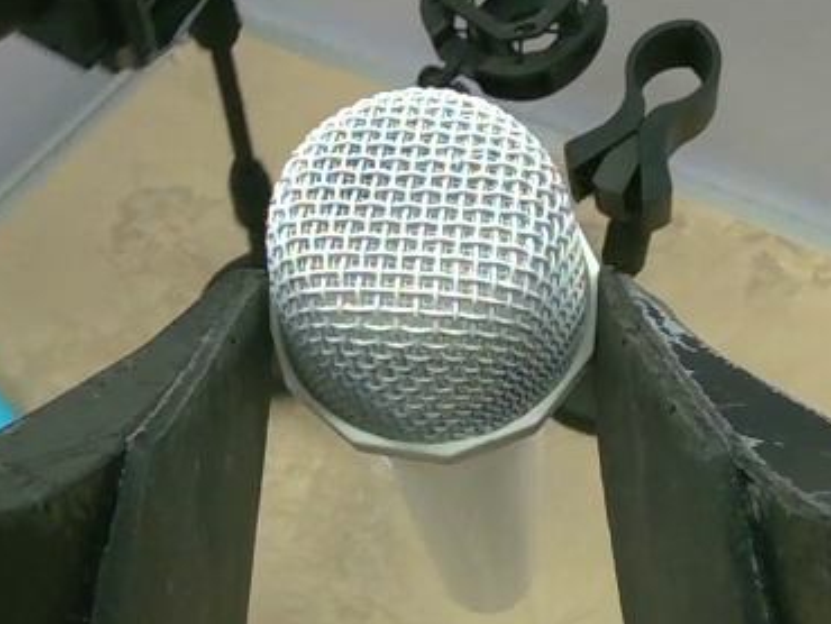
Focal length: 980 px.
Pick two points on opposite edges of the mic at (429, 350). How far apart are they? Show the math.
Real span ≈ 4.2 cm
Edges: (277, 350), (591, 350)
Apparent span = 591 - 277 = 314 px
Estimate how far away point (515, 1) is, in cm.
53.7
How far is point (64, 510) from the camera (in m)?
0.065
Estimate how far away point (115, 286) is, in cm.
68.2
